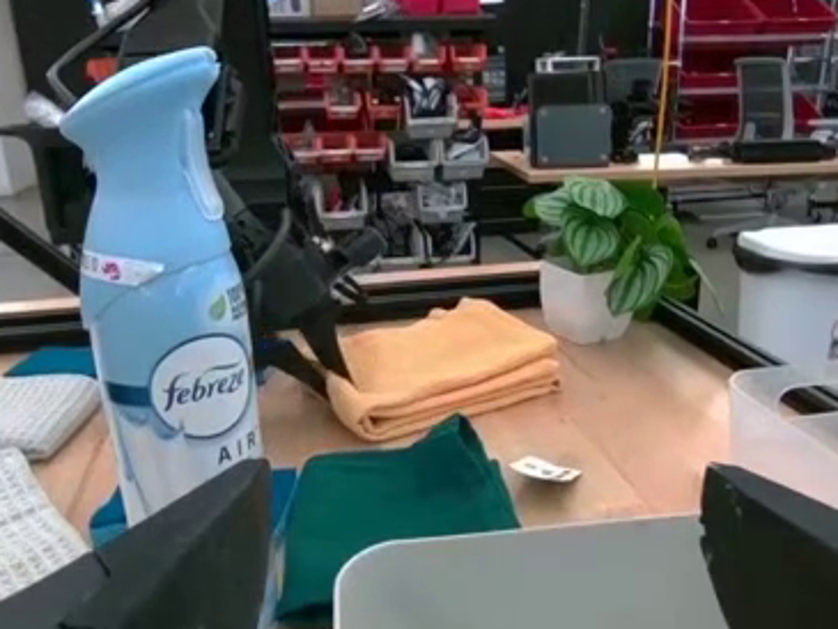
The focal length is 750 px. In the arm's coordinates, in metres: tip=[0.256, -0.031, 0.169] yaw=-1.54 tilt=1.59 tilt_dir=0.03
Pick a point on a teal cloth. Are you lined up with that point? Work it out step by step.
Teal cloth: at (425, 490)
Where the gripper would land if lowered vertically: below the picture
Offset right in the picture ≈ -0.013 m
Offset up in the picture ≈ 0.274 m
Picture right, in the arm's axes = (cos(yaw), sin(yaw)) = (cos(-1.54), sin(-1.54)) = (0.031, -1.000)
Picture up, in the arm's axes = (-sin(yaw), cos(yaw)) = (1.000, 0.031)
Move = offset right · picture right + offset up · picture up = -0.013 · (0.031, -1.000) + 0.274 · (1.000, 0.031) = (0.274, 0.021) m
New position = tip + move = (0.256, -0.031) + (0.274, 0.021) = (0.530, -0.010) m
Distance to move = √(0.274² + 0.021²) = 0.275 m
Lined up (within 0.02 m)? 0.275 ≥ 0.02, so no
